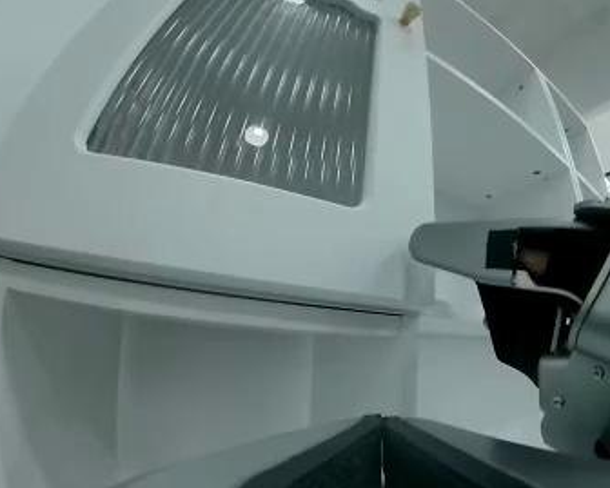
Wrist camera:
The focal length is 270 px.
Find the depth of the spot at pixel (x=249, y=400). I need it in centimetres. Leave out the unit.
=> 34.1
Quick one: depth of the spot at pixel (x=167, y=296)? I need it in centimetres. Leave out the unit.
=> 14.9
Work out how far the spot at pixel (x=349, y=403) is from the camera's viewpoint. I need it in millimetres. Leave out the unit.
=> 235
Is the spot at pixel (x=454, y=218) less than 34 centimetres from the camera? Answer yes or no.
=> No
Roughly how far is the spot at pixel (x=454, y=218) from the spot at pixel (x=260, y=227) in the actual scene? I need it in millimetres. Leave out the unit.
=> 522
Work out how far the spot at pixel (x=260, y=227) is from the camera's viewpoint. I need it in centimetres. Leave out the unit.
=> 15.6
